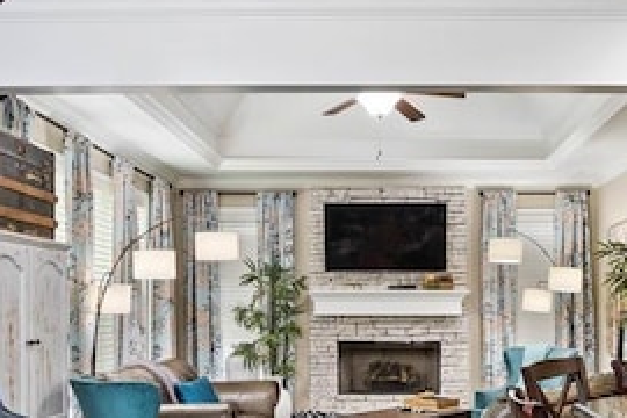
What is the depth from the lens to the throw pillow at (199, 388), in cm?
554.7
